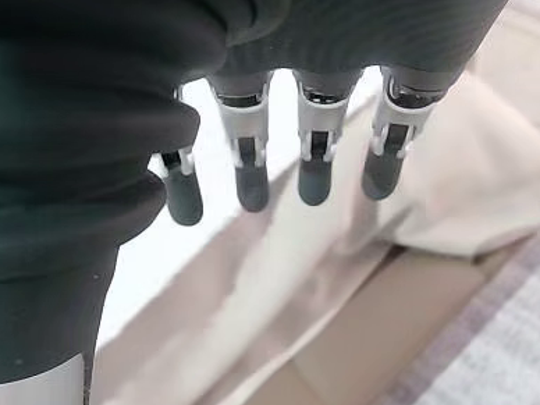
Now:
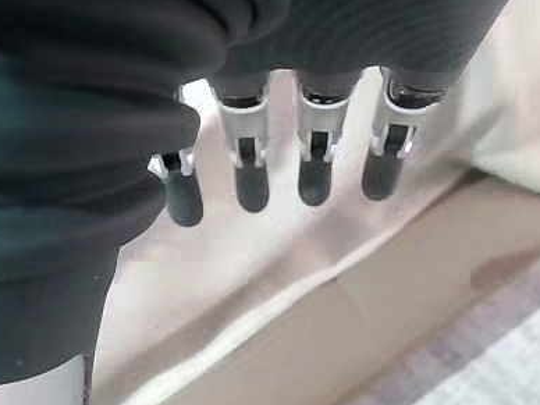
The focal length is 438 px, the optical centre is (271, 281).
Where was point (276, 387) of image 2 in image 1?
out of view
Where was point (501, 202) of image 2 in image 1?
[425, 270]
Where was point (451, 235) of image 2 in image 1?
[385, 307]
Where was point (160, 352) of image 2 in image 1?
out of view
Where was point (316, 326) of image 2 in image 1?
out of view
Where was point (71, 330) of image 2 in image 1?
on the gripper
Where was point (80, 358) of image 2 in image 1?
on the gripper
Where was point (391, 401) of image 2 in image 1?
out of view
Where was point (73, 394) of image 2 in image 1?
on the gripper
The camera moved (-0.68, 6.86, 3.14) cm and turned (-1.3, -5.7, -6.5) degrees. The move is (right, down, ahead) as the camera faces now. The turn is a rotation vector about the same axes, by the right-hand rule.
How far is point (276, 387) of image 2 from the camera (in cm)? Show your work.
Same point in image 1: out of view, so can't triangulate
Depth by eye ≈ 33.9 cm
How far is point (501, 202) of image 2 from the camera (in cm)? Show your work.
Same point in image 1: (425, 270)
Lens distortion: small
With the camera's turn undone = (425, 270) rotated by (1.3, 5.7, 6.5) degrees = (477, 280)
Shift in y = 280 - 202 = 78 px
Pixels from centre = 280 - 281 = -1 px
Depth = (focal length · move down - pixels from centre · move ahead) / shift = (438 · 6.86 - (-1) · 3.14) / 78 = (3004.68 - (-3.14)) / 78 = 3007.82 / 78 = 38.6 cm
